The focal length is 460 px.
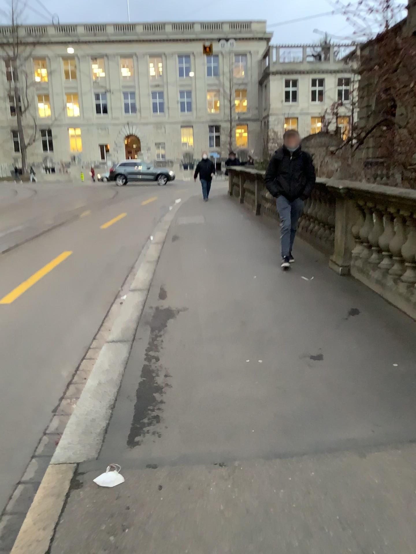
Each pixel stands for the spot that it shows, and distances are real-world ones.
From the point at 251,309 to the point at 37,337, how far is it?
2.03 metres

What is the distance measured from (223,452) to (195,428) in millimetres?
266

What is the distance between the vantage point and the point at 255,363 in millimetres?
3295

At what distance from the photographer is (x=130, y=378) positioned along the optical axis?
3.19 m

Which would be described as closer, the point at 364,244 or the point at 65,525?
the point at 65,525

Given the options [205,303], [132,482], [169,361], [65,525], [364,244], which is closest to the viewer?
[65,525]

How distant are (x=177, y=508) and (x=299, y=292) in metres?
3.01

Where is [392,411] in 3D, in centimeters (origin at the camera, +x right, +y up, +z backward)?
(105, -80, -259)

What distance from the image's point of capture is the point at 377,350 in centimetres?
338

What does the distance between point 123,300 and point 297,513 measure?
3.34 m

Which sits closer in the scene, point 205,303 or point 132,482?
point 132,482

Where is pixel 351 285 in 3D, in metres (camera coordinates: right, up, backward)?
(1.52, -0.16, -4.85)

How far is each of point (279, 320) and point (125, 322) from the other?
1.43 metres

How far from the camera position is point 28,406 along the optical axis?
308 centimetres

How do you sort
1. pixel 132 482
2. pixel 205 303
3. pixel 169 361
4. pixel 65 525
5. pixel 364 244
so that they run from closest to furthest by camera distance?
1. pixel 65 525
2. pixel 132 482
3. pixel 169 361
4. pixel 205 303
5. pixel 364 244

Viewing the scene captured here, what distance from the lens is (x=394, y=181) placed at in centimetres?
401

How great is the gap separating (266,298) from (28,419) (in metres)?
2.48

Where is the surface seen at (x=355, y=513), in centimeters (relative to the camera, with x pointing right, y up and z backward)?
(62, -101, -192)

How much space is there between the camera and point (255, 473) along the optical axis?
219 centimetres

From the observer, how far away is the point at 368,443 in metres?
2.34

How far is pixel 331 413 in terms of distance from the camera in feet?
8.61

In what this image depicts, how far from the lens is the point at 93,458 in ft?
7.75
